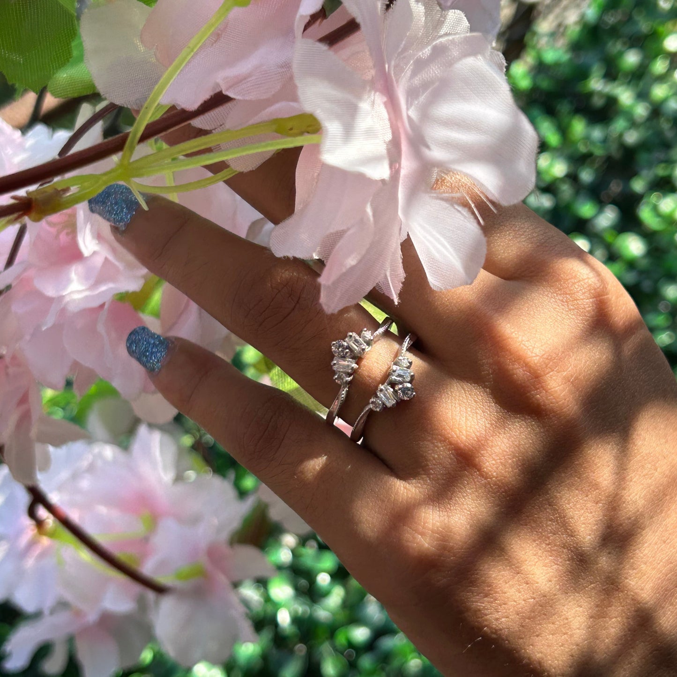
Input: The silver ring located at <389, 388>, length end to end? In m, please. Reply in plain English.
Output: In real life, the silver ring located at <389, 388> is about 0.022m long.
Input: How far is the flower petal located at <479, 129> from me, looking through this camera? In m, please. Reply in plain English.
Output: Relative to the camera, the flower petal located at <479, 129> sits at a depth of 0.135m.
